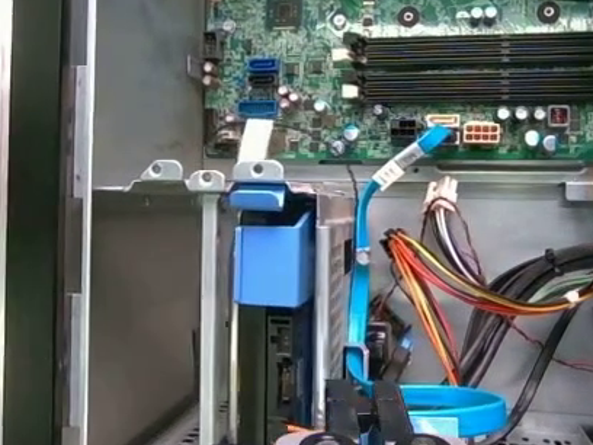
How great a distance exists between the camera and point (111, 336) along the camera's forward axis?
0.25 metres

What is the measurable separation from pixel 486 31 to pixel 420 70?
0.136ft

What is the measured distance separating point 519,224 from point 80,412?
238mm

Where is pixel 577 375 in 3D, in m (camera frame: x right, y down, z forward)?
(0.156, 0.085, 0.315)

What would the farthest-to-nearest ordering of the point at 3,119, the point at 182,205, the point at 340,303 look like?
the point at 3,119 > the point at 182,205 > the point at 340,303

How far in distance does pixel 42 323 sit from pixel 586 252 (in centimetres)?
22.1

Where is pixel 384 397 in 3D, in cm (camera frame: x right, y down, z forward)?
(2.2, 4.4, 14.7)

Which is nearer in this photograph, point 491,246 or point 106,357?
point 106,357

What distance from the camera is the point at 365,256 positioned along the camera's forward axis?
0.27 m

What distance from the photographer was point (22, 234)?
0.19 m

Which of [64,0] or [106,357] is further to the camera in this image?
[106,357]

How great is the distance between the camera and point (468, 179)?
1.047ft

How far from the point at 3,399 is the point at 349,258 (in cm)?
14.2

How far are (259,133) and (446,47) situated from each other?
117 mm

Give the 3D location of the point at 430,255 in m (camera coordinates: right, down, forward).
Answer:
(0.063, 0.015, 0.267)

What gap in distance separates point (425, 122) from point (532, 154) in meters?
0.06

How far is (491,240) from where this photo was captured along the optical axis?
1.047 ft

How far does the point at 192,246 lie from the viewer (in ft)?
1.14

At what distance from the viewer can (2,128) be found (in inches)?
15.64

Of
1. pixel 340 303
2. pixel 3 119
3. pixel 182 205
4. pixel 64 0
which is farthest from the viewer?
pixel 3 119

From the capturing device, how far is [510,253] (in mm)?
317

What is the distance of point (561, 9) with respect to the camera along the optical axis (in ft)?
0.97

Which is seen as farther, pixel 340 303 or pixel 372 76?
pixel 372 76
